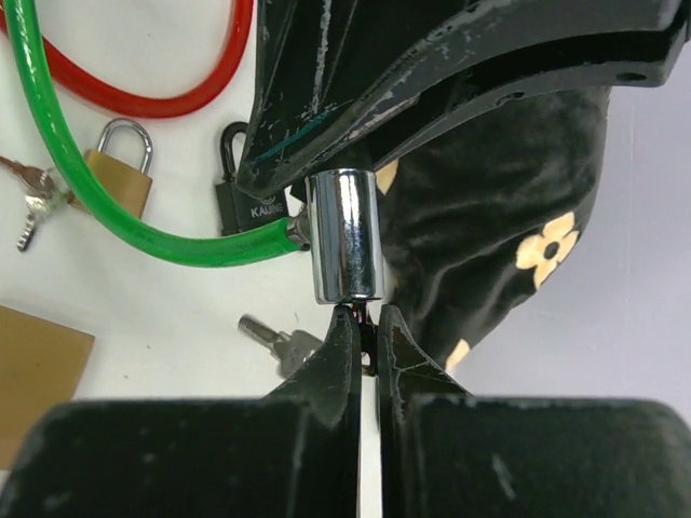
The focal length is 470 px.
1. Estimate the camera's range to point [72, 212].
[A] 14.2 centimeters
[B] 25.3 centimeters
B
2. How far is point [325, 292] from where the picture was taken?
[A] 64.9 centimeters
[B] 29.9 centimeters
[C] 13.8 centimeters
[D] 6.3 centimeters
C
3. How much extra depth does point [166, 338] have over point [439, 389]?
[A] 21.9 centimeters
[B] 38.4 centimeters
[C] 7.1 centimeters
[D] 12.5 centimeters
A
